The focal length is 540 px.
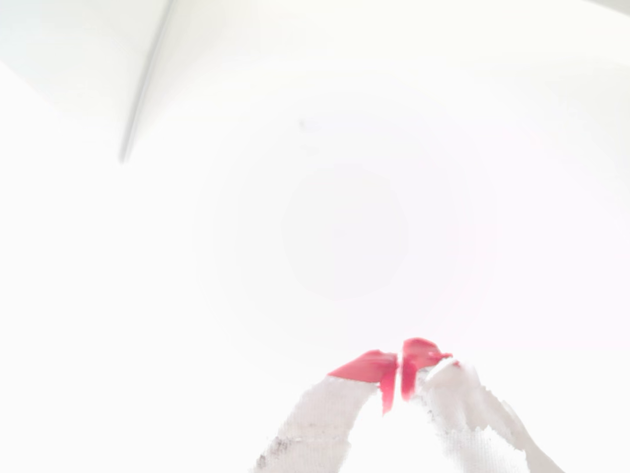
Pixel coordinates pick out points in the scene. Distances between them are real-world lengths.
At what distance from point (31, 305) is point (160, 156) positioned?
82 mm

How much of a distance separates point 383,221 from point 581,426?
0.366ft

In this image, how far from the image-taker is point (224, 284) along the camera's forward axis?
0.595 ft

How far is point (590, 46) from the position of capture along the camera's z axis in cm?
17.7

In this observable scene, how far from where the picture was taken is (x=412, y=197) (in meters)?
0.18

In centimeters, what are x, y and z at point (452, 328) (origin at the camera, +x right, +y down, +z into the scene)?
(4.6, 3.1, 17.7)

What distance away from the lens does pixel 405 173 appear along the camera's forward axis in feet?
0.59

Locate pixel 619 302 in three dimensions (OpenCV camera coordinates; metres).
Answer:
(0.114, 0.025, 0.175)

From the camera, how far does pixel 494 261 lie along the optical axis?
17.7cm

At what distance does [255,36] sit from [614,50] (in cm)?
14.2

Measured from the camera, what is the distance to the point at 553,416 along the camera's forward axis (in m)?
0.17

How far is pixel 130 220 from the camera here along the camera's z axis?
18.2 centimetres

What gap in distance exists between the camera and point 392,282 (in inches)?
7.04

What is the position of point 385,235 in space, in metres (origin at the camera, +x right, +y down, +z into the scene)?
(0.023, 0.000, 0.179)

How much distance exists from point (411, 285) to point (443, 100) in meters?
0.07

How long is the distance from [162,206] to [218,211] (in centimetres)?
2.1

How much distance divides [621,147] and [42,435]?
0.896ft

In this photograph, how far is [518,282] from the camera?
177 mm
